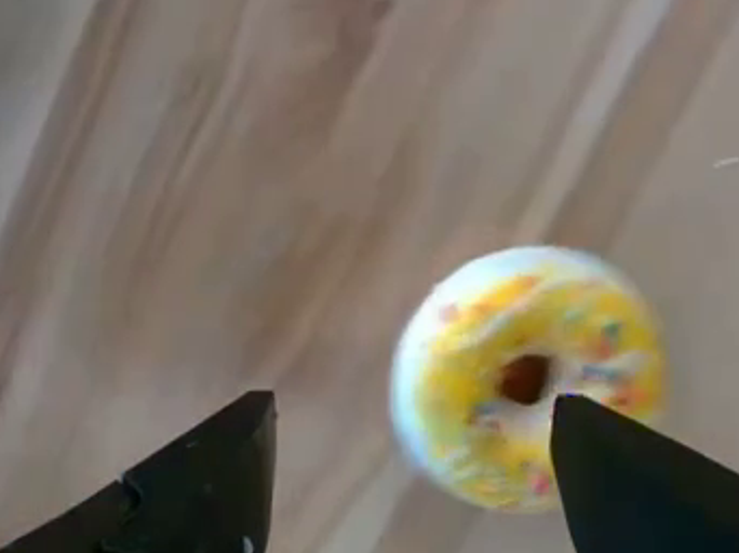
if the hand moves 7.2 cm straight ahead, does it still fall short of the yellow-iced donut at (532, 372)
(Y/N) N
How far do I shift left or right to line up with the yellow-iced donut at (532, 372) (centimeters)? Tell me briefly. 2.3 cm right.
